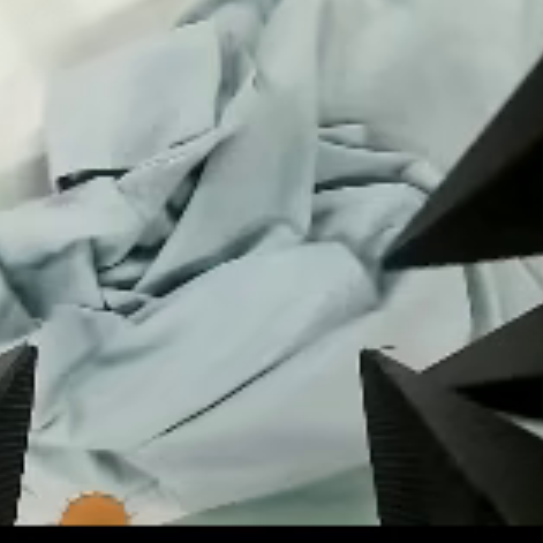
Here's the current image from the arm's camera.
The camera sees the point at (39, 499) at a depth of 44.1 cm.
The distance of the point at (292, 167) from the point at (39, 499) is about 23.0 cm.
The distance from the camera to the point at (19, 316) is 43.9 cm.
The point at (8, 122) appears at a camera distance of 43.7 cm.
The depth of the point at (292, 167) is 47.8 cm.
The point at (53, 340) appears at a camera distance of 44.3 cm.
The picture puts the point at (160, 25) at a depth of 45.8 cm.
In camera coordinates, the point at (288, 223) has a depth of 47.7 cm.
